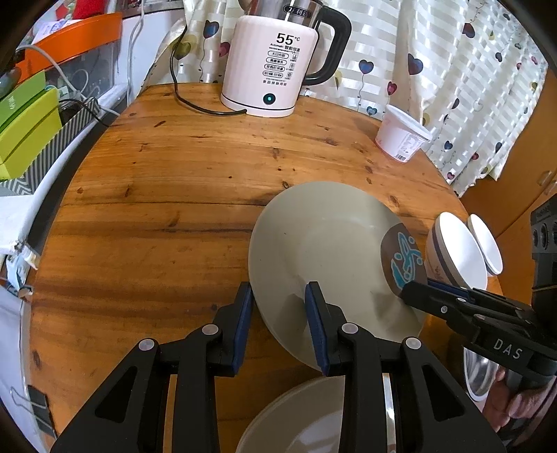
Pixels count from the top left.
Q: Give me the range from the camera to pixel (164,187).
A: The camera is 197mm from pixel (164,187).
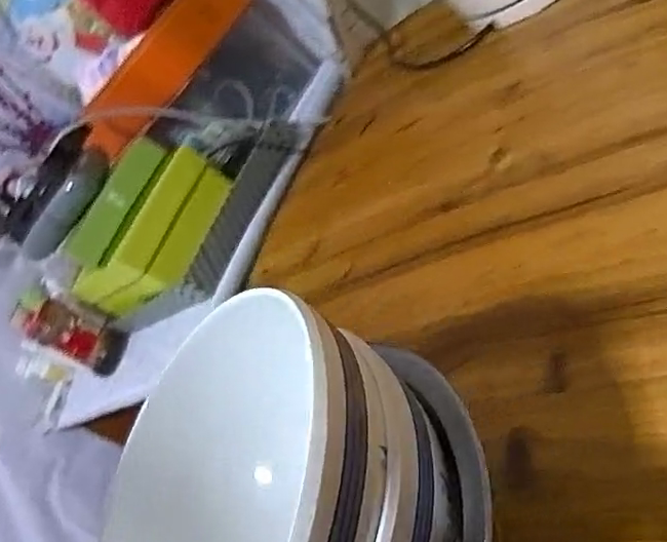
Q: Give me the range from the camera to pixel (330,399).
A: The camera is 123mm from pixel (330,399).
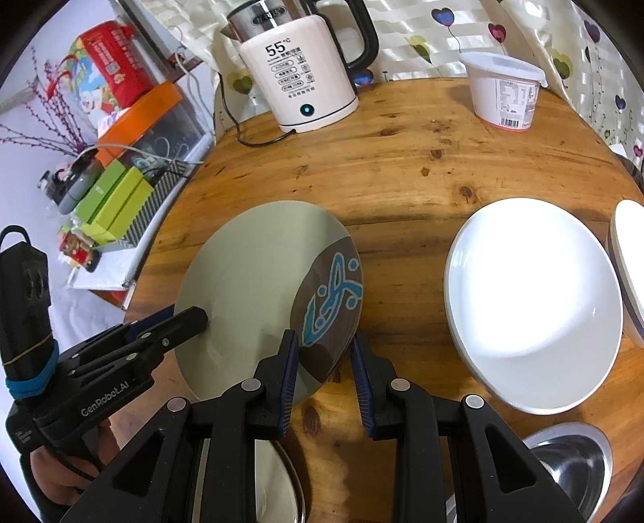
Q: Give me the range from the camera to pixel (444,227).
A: The camera is 181mm from pixel (444,227).
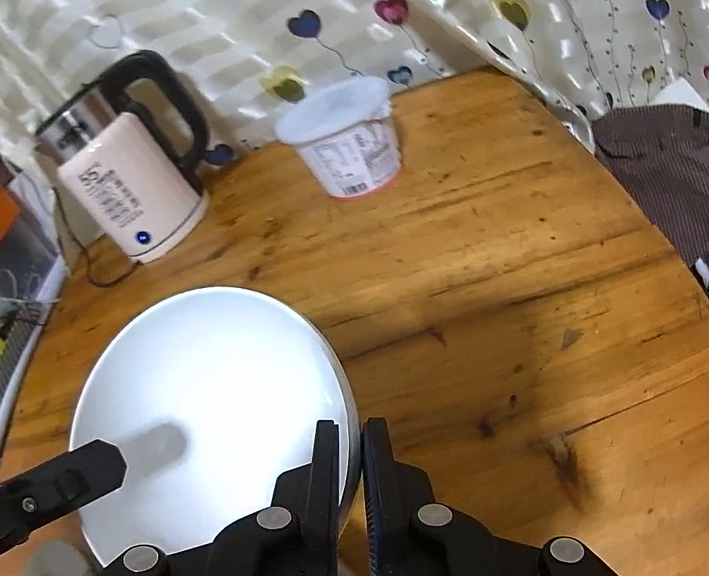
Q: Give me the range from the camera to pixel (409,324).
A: The camera is 296mm from pixel (409,324).
